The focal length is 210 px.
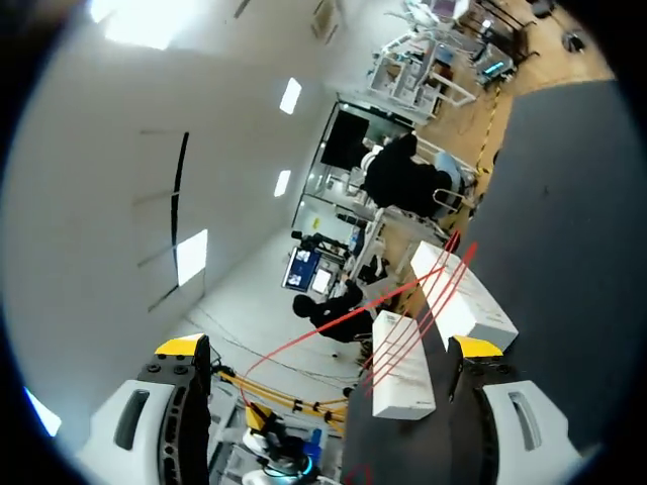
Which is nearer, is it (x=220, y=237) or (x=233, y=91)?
(x=233, y=91)

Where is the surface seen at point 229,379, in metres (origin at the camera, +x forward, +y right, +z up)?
(1.442, -0.860, -1.145)

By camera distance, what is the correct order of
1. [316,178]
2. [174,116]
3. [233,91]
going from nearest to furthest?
[174,116] → [233,91] → [316,178]

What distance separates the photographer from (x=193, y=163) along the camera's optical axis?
172.7 cm

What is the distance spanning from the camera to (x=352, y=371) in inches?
103.76

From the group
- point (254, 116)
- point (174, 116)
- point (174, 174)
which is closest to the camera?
point (174, 116)

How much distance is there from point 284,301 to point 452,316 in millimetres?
3574

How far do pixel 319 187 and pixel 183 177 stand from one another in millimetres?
4034

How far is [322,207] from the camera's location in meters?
5.602

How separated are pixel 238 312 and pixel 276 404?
183.1cm

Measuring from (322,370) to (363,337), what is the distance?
1.130m

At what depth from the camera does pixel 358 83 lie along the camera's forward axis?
3609mm

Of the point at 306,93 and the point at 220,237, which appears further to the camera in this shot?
the point at 306,93

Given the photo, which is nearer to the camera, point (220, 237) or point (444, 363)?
point (444, 363)

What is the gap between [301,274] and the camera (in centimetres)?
271.9

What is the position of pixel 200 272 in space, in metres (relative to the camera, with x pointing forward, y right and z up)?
(2.694, -1.875, -0.364)

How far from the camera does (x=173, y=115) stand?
114.4 cm

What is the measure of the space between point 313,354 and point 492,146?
330.3 centimetres

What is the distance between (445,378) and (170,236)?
241.4 centimetres

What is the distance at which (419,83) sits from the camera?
2.097 metres

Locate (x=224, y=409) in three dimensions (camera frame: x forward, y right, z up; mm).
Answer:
(1264, -894, -1391)

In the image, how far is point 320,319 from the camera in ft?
6.041

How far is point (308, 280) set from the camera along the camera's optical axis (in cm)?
274.3
